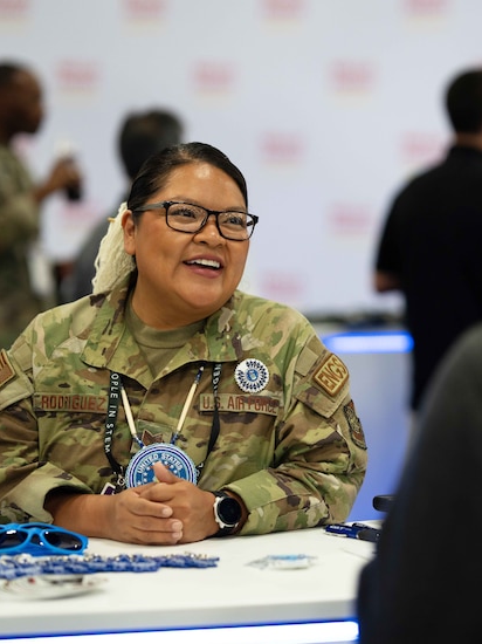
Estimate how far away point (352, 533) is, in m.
2.246
